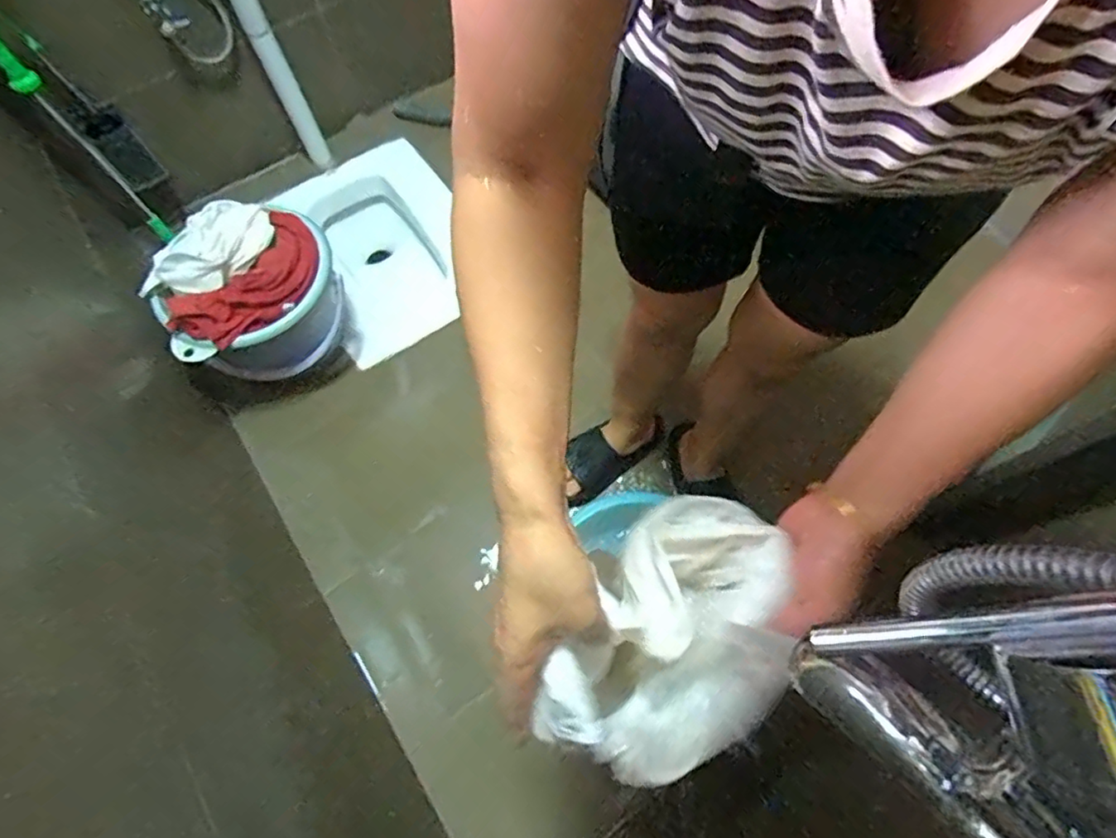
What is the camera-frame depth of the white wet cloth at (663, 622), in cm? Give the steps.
Opposite edges: (667, 497), (667, 784)
Real size across the line of sight ~ 20.6 cm
Apparent size = 784 - 497 = 287 px
Focal length ~ 590 px
Depth = focal length * real size / apparent size = 590 * 20.6 / 287 = 42.3 cm
